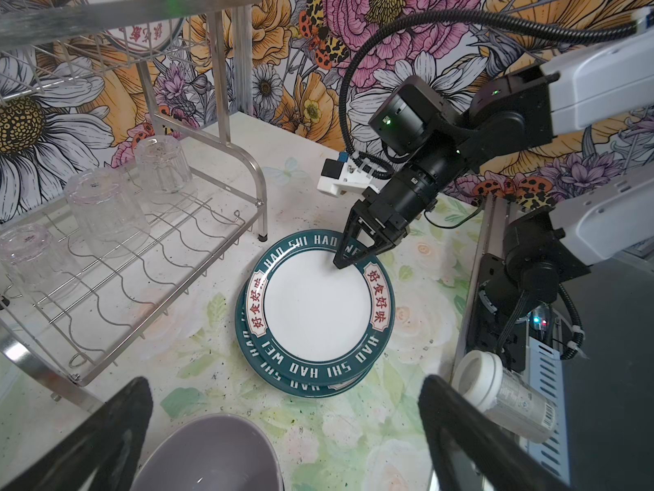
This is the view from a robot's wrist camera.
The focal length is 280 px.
Q1. What do the fingertips have to move, sideways, up/down and forward/back, to reach the lavender bowl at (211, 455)?
A1. 69 mm left, 197 mm down and 83 mm forward.

Q2. What do the fingertips have to move, sideways, up/down and forward/back, to reach the plastic bottle?
A2. 238 mm right, 191 mm down and 125 mm forward.

